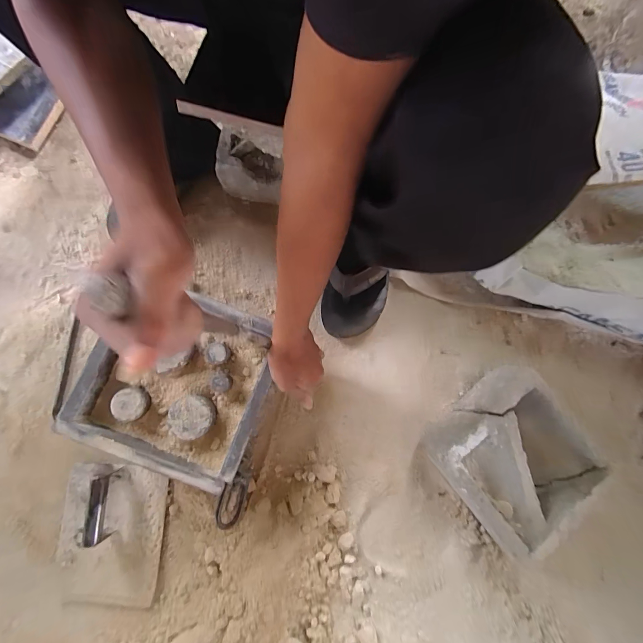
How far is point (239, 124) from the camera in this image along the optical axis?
417mm

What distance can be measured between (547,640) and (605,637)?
103 mm

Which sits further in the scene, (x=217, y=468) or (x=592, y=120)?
(x=217, y=468)

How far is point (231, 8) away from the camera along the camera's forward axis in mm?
364

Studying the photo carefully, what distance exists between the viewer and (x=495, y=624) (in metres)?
0.473

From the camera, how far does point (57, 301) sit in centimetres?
59.1

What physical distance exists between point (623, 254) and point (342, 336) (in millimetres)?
477

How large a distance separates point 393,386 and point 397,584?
0.983ft

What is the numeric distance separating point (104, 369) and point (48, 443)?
234 millimetres

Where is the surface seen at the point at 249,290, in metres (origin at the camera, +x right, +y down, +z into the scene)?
(-0.132, -0.057, 0.597)

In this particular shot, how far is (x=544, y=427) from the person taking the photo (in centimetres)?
50.0

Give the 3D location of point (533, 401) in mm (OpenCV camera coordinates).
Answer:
(316, 119, 487)

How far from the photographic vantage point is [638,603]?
0.528 metres

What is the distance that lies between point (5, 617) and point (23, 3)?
2.600 feet

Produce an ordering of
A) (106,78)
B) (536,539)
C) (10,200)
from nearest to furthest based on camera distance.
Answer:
1. (106,78)
2. (536,539)
3. (10,200)

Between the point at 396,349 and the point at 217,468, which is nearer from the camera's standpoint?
the point at 217,468

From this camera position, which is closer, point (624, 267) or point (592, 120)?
point (592, 120)

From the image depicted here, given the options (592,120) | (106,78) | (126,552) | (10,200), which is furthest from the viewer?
(10,200)

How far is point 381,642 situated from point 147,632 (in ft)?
1.155

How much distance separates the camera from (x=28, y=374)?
56.6cm

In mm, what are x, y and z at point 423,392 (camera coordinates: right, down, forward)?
(178, 124, 567)

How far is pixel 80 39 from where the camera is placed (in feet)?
0.840

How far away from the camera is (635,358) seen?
591 millimetres
